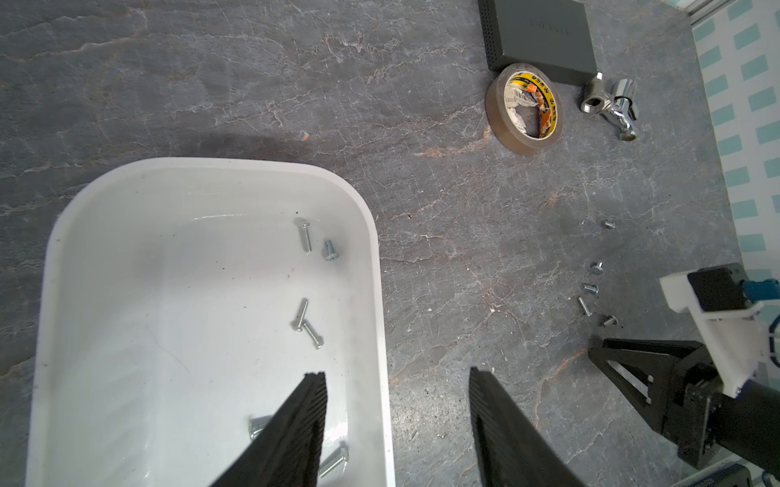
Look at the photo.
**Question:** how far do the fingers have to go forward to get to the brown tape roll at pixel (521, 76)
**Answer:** 30.4 cm.

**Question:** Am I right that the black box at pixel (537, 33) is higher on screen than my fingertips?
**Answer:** Yes.

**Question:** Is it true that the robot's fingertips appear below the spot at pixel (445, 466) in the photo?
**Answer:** No.

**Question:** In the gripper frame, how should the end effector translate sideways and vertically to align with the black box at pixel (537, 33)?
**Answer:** Right by 17.4 cm / up by 14.6 cm.

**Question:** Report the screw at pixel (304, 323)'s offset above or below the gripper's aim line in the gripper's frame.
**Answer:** Down by 6.6 cm.

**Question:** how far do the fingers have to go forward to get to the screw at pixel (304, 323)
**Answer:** 10.1 cm.

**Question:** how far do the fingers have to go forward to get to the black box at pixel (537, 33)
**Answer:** 33.4 cm.

